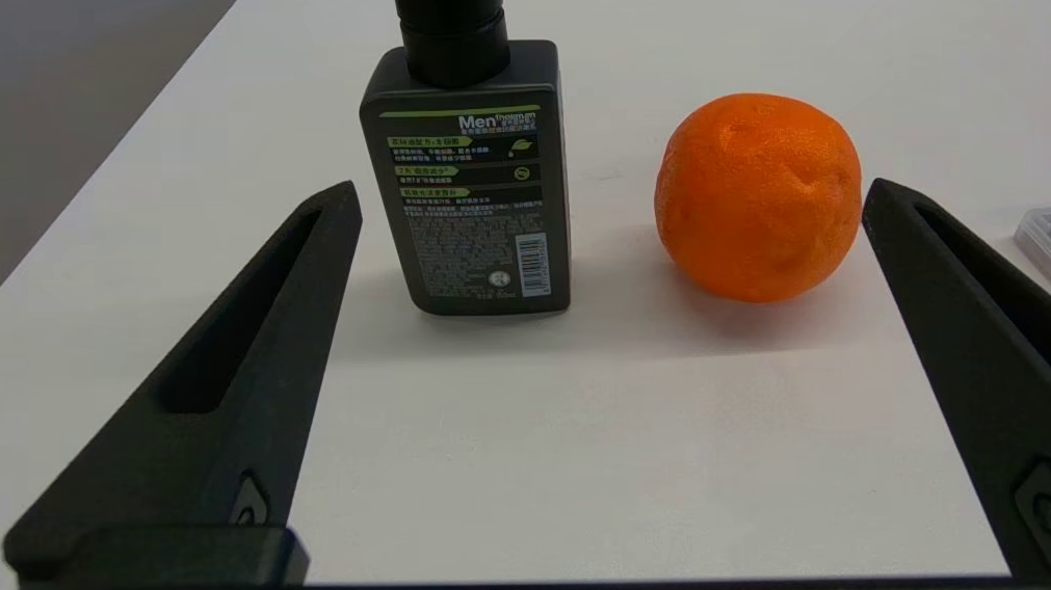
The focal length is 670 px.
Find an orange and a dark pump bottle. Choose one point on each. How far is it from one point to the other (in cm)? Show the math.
Orange: at (756, 203), depth ≈ 22.6 cm
Dark pump bottle: at (461, 104), depth ≈ 20.7 cm
Gap across the image ≈ 10.1 cm
Depth gap = 22.6 - 20.7 = 1.9 cm
Straight-line distance = sqrt(gap across the image^2 + depth gap^2) = sqrt(10.1^2 + 1.9^2) = 10.3 cm
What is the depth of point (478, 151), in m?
0.218
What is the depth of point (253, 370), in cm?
7.9
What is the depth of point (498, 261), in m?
0.251
